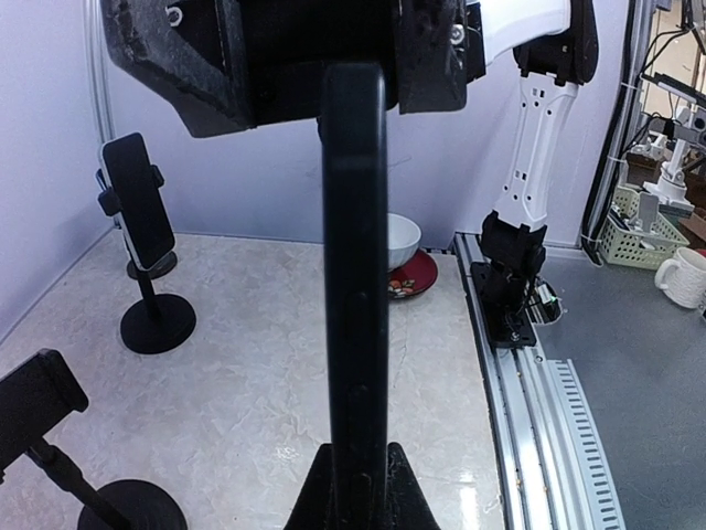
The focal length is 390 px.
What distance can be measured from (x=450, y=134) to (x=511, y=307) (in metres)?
0.324

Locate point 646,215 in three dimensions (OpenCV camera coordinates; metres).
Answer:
(0.692, -0.117, 0.735)

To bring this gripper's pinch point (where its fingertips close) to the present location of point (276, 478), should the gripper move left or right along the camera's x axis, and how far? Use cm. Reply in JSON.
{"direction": "left", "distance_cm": 7.6}

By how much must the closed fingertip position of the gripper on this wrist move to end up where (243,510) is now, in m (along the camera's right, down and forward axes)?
(-0.103, 0.174, 0.206)

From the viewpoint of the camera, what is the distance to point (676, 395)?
0.399 m

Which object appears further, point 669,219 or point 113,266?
point 669,219

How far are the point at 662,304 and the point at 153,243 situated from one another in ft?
2.742

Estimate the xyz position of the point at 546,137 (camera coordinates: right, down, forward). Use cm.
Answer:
(22.3, -14.8, 39.8)

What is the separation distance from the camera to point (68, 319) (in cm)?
48.6

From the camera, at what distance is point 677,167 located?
95.7 centimetres

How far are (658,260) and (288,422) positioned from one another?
0.776m

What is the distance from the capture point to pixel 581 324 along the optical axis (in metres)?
0.531

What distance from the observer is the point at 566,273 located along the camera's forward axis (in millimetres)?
648

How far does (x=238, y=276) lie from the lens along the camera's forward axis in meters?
0.607

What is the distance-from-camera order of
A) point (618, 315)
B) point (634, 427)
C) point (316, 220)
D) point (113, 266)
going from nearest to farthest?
point (634, 427), point (618, 315), point (113, 266), point (316, 220)

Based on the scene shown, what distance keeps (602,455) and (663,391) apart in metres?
0.174

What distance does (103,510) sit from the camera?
0.217m

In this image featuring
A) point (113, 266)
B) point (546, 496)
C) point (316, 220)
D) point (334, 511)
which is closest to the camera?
point (334, 511)

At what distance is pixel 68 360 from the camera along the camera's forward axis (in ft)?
1.387

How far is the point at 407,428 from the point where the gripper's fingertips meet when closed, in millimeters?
324

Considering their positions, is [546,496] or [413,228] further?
[413,228]

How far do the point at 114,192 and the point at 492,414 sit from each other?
0.477 metres

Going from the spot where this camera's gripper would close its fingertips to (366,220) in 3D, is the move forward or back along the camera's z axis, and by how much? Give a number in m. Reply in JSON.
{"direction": "back", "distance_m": 0.044}

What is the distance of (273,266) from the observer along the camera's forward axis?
635 millimetres

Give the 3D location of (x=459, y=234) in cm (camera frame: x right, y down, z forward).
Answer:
(21.0, -6.2, 75.6)

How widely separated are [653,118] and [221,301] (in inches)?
32.91

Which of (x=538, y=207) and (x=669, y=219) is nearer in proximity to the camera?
(x=538, y=207)
